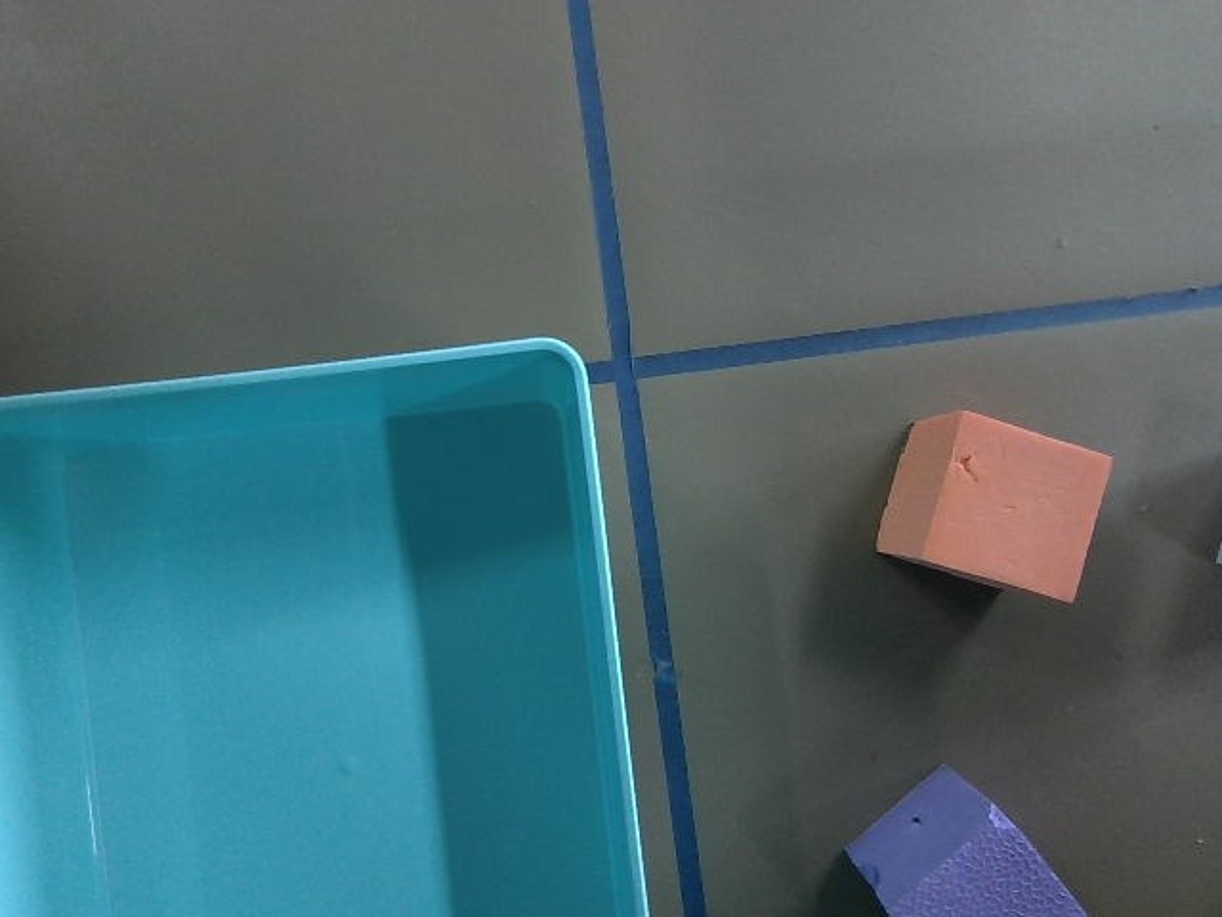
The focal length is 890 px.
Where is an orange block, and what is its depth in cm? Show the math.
Location: (995, 501)
Endpoints: (896, 473), (1091, 531)
Span in pixels = √((1091 - 896)² + (531 - 473)²) = 203 px
Actual span ≈ 8.1 cm
Distance from the camera = focal length · actual span / span in pixels = 890 · 8.1 / 203 = 35.5 cm
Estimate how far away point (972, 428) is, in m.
0.35
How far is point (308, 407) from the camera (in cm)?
35.8
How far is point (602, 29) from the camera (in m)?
0.41
